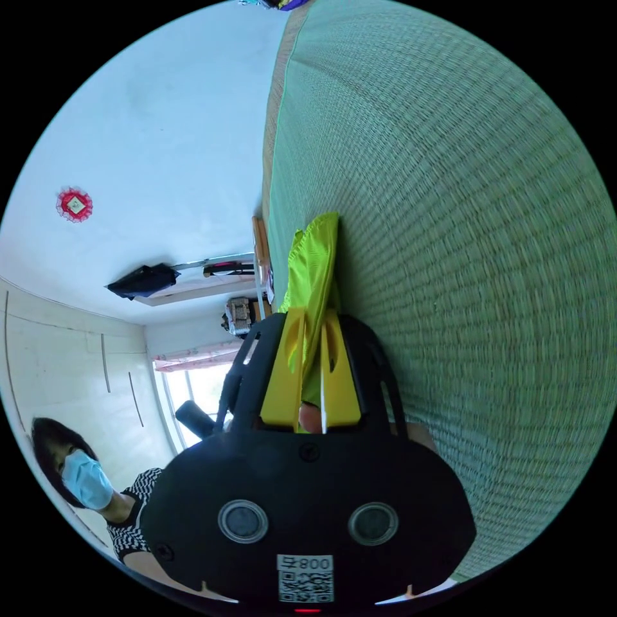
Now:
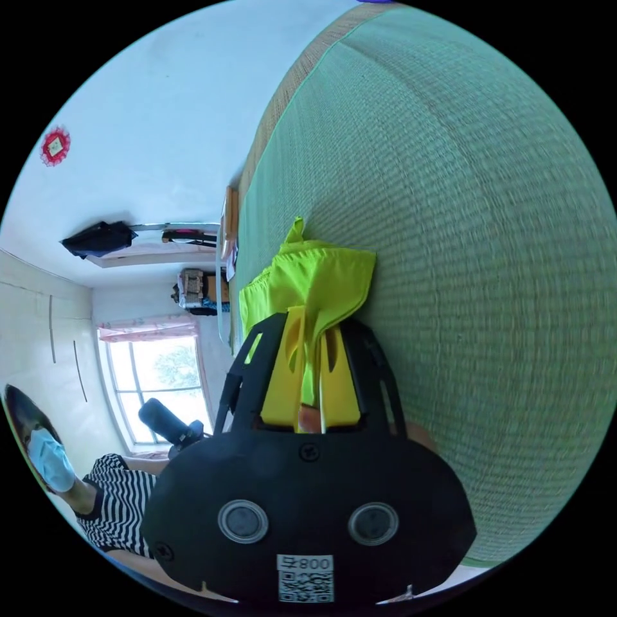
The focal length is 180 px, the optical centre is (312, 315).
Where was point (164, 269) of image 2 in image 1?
[212, 301]
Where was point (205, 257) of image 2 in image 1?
[248, 285]
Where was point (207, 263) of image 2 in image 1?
[250, 291]
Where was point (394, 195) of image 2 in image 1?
[361, 199]
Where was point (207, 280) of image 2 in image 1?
[253, 306]
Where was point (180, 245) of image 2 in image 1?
[222, 277]
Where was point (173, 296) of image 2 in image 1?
[223, 325]
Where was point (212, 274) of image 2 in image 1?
[256, 299]
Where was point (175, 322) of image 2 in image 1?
[228, 349]
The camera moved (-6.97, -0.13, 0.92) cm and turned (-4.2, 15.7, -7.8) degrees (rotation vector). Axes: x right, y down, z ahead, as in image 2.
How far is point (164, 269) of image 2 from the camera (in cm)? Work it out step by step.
In image 1: (212, 301)
Lens distortion: too large to triangulate
Depth by eye ≈ 282.9 cm
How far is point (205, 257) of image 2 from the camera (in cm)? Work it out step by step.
In image 1: (248, 285)
Lens distortion: too large to triangulate
Depth by eye ≈ 292.4 cm
